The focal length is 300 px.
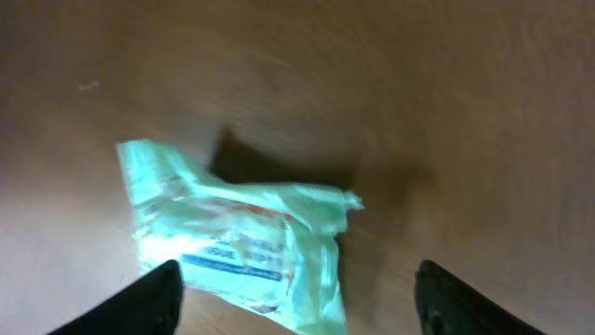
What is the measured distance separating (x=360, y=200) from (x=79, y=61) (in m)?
0.243

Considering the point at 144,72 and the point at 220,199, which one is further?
the point at 144,72

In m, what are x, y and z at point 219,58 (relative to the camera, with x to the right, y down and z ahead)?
(-0.044, -0.063, 0.175)

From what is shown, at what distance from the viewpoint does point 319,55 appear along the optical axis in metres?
0.148

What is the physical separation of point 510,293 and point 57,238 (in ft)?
1.063

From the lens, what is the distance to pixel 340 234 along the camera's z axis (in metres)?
0.147

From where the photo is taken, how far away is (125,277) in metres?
0.220

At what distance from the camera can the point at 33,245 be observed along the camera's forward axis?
0.278 metres

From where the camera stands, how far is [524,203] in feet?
0.373

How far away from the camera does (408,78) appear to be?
0.131 m

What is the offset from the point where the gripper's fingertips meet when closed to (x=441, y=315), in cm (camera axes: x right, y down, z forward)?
(3.8, 0.4, -1.7)

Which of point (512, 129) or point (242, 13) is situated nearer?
point (512, 129)

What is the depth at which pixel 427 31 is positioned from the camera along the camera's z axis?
0.416ft

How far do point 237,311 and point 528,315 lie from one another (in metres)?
0.140

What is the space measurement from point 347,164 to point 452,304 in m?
0.081

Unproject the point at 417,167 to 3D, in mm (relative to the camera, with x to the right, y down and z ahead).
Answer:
(53, 0, 130)

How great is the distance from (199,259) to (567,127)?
0.152 meters

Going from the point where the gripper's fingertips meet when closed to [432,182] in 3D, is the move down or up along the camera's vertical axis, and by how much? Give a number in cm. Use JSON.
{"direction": "up", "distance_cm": 2.8}

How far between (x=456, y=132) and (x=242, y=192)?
92 millimetres

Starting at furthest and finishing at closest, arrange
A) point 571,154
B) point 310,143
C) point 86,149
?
point 86,149 → point 310,143 → point 571,154

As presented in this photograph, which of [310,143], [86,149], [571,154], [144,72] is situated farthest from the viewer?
[86,149]

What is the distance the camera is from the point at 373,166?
0.138 meters

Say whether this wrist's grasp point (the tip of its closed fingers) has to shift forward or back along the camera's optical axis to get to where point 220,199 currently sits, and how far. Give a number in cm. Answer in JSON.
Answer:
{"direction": "forward", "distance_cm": 3.9}

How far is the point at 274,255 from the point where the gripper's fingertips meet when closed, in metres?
0.028

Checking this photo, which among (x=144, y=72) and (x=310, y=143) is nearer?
(x=310, y=143)

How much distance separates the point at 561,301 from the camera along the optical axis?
0.361ft

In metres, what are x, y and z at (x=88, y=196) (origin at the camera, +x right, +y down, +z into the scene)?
(-0.163, 0.024, 0.236)
